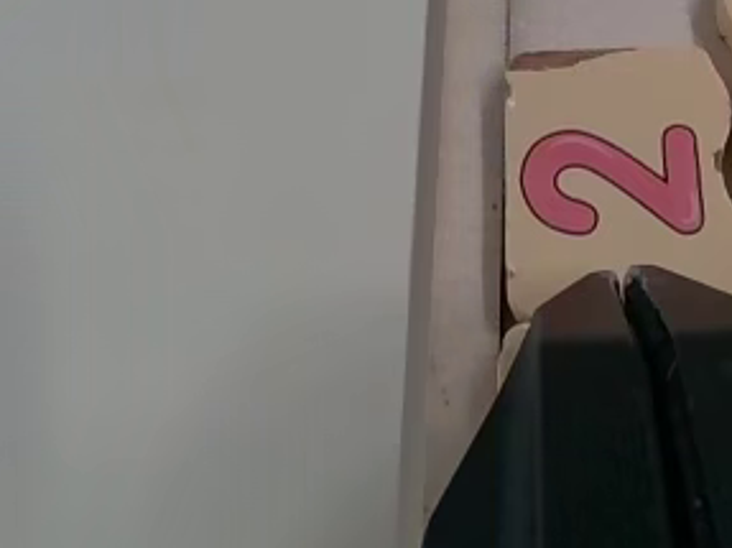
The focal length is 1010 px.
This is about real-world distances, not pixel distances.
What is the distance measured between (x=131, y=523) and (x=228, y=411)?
0.01 m

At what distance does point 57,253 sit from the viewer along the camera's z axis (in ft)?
0.42

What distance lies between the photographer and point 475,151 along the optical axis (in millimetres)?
124

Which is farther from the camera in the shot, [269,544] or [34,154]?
[34,154]

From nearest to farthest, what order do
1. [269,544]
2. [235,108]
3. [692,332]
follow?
[692,332] → [269,544] → [235,108]

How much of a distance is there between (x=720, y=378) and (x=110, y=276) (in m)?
0.08

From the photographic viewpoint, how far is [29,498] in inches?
4.70

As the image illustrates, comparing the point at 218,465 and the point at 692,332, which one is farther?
the point at 218,465

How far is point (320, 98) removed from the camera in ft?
0.43

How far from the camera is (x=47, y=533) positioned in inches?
4.63

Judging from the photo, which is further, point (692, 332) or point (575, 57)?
point (575, 57)

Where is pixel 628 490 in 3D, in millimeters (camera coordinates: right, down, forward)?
(17, 14, 65)

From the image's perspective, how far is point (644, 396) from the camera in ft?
0.24

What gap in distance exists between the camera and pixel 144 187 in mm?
131

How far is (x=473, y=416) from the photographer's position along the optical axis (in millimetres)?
112

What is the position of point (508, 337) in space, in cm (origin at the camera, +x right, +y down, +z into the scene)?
(1.6, 0.7, 11.2)

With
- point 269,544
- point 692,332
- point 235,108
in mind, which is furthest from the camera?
point 235,108

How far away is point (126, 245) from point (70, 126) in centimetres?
1.9

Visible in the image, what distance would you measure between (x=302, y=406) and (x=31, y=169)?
0.157ft

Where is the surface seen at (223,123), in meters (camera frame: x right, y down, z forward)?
(-0.018, -0.019, 0.133)

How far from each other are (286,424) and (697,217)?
0.05 meters

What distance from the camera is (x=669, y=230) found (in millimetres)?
113

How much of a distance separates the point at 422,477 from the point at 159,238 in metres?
0.04
